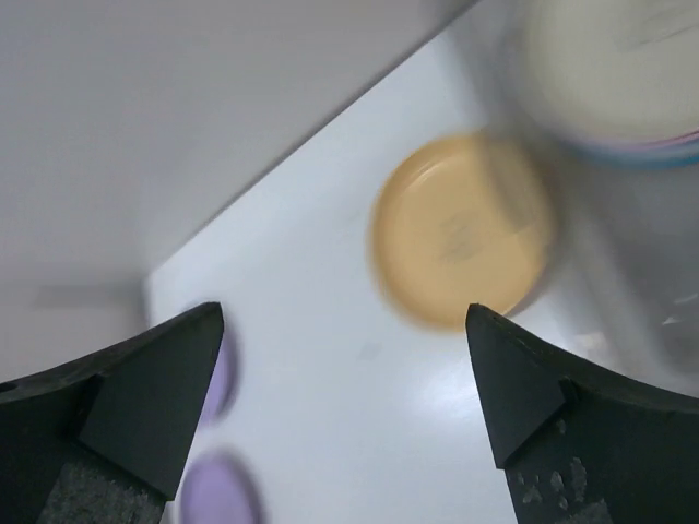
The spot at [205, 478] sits 688 mm from the camera.
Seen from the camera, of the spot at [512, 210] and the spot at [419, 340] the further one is the spot at [419, 340].
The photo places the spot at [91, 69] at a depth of 398 mm.
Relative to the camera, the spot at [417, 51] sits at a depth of 493 mm.
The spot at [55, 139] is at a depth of 465 mm.
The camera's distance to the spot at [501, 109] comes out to 423 mm.
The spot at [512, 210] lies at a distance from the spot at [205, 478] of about 632 mm.
